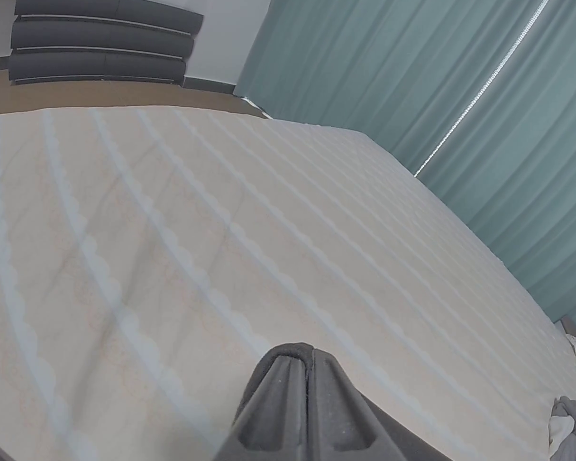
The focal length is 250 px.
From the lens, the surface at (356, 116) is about 142.0 centimetres away.
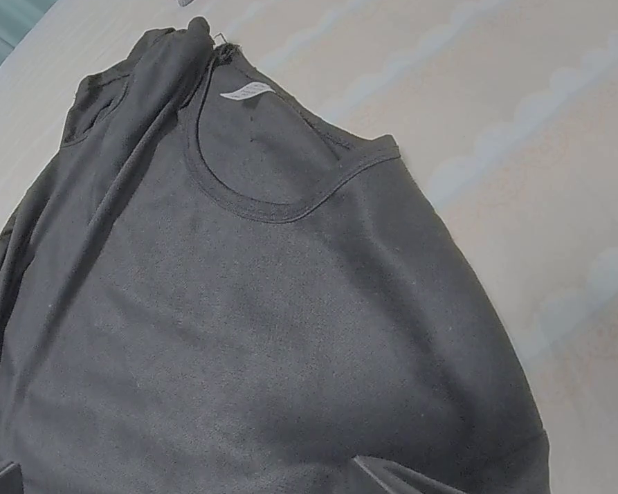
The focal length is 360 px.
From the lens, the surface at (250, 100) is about 23.7 centimetres away.
